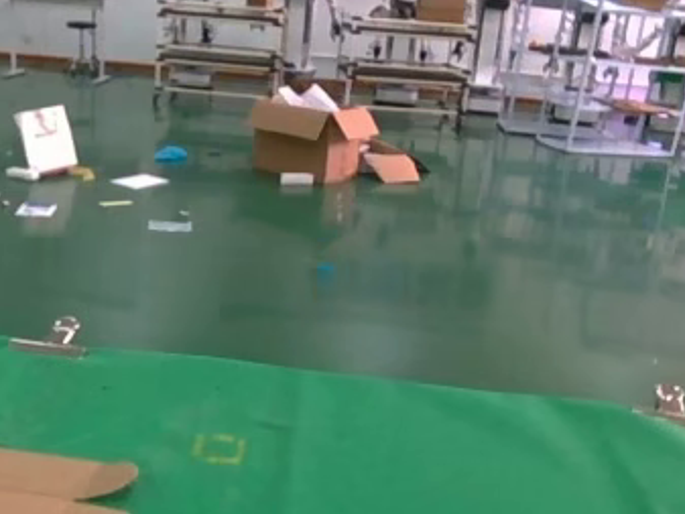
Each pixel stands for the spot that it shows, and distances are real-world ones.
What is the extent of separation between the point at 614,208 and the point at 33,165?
115.64 inches

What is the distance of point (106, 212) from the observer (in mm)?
3540

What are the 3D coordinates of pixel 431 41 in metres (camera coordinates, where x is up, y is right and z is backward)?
(1.516, 0.622, -5.629)

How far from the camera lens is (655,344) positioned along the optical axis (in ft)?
8.95

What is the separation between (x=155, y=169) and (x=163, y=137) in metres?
0.72

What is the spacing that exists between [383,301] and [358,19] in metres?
3.13

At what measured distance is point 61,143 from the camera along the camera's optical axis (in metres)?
3.96

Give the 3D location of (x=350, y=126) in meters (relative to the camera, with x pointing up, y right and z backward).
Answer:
(0.674, 0.037, -4.133)

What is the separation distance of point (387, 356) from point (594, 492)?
1.91 meters

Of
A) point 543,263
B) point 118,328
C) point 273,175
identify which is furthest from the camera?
point 273,175

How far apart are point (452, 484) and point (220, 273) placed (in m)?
2.48

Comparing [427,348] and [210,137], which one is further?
[210,137]

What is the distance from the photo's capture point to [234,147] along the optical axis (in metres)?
4.85

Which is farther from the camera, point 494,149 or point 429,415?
point 494,149

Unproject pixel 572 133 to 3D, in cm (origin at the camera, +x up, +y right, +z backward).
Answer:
(80.7, 148.3, -526.2)

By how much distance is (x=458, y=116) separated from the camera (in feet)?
18.63

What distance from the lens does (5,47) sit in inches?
238.39

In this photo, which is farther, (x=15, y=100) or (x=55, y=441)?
(x=15, y=100)

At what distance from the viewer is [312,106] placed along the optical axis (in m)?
4.04

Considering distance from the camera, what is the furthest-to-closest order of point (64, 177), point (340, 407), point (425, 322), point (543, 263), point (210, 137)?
point (210, 137)
point (64, 177)
point (543, 263)
point (425, 322)
point (340, 407)

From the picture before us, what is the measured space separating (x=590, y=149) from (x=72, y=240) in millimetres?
3326

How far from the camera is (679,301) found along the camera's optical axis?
3090mm

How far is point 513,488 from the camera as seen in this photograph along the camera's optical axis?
0.62m
